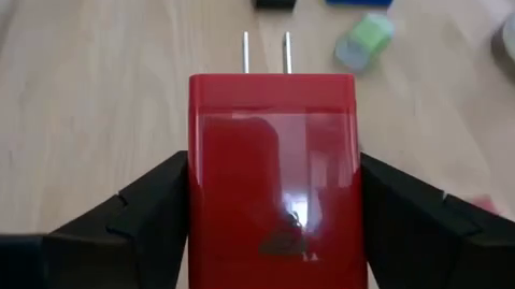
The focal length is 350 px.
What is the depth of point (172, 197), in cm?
7.8
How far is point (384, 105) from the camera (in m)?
0.251
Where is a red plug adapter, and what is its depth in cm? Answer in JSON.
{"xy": [276, 232], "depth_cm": 8.0}
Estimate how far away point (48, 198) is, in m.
0.183
